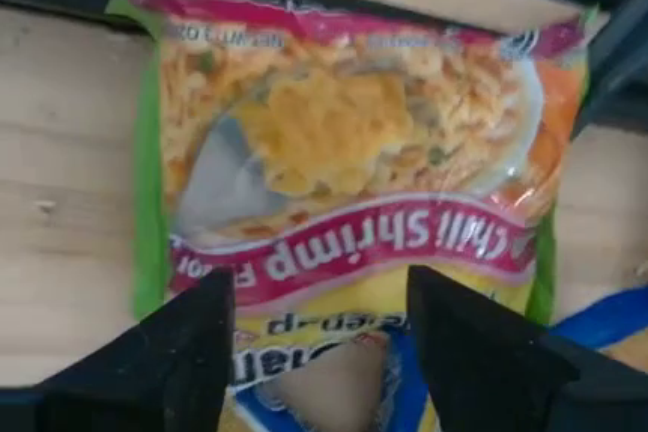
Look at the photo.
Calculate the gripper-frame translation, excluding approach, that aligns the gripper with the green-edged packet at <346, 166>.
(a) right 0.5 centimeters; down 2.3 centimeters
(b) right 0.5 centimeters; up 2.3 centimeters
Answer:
(b)
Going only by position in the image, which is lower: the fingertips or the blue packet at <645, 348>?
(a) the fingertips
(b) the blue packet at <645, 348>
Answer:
(b)
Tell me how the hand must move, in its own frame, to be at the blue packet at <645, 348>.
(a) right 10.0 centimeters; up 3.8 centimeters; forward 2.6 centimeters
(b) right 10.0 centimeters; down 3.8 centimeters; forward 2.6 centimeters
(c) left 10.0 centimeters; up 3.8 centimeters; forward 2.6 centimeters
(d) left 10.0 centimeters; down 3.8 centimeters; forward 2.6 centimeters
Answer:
(b)
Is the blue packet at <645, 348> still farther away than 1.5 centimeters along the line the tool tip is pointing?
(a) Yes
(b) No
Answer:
(a)
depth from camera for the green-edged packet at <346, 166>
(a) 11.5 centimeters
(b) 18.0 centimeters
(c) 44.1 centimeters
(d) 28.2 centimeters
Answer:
(a)
